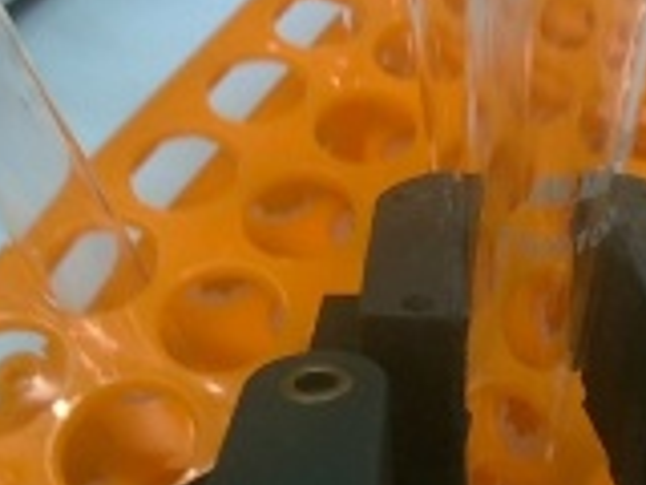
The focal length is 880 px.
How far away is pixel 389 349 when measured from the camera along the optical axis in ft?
0.259

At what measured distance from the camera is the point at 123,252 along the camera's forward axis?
0.464 ft

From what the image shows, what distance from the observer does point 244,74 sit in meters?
0.173

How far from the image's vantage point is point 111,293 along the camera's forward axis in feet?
0.459

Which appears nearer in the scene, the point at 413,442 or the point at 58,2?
the point at 413,442

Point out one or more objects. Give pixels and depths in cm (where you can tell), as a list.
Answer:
- upright glass tube [555, 34]
- orange rack [272, 276]: 13.7 cm

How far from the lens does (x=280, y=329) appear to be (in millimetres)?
132

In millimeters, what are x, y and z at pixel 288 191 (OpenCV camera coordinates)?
(-5, -8, 151)

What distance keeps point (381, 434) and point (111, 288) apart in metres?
0.082

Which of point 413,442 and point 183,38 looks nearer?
point 413,442

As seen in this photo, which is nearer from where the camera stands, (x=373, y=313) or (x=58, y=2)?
(x=373, y=313)

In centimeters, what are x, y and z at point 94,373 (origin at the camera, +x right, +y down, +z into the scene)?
(-3.2, 1.9, 13.0)

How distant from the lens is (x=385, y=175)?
149 mm

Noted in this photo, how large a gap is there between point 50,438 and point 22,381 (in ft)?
0.041

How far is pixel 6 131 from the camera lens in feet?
0.391

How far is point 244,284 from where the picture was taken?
139 mm

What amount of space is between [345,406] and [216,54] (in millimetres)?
113

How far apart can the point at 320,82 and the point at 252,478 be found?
0.110 meters
